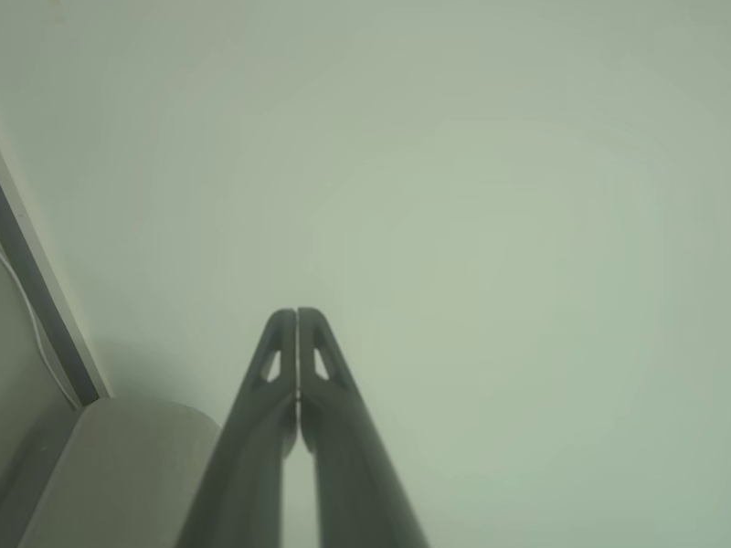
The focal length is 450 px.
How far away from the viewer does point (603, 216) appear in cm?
69.5

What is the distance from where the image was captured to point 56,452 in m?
0.612

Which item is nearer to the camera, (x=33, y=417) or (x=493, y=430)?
(x=33, y=417)

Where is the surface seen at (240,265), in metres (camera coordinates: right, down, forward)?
(-0.199, -0.015, 0.707)

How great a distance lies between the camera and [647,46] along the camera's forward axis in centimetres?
57.3

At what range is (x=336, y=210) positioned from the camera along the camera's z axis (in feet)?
2.193

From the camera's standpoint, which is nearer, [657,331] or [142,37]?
[142,37]

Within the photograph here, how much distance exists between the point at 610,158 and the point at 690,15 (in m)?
0.178

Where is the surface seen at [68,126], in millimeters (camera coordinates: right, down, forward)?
(-406, -205, 567)

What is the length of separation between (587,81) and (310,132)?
0.351m

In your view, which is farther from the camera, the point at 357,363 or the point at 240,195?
the point at 357,363

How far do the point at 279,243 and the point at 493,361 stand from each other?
44.8cm

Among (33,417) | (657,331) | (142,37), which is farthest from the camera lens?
(657,331)

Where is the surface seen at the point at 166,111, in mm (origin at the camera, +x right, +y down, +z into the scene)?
(-262, -218, 571)

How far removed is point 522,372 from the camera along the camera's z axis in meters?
0.861

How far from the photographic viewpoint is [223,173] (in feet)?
2.045

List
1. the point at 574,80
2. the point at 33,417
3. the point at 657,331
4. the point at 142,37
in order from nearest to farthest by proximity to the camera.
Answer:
the point at 142,37 < the point at 574,80 < the point at 33,417 < the point at 657,331

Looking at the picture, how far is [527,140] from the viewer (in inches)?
24.78

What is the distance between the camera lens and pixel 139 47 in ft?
1.728

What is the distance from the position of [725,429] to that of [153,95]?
1185 mm

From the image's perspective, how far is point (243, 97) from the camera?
1.875 ft

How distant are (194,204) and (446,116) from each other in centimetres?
37.4

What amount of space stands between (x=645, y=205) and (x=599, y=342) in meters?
0.258
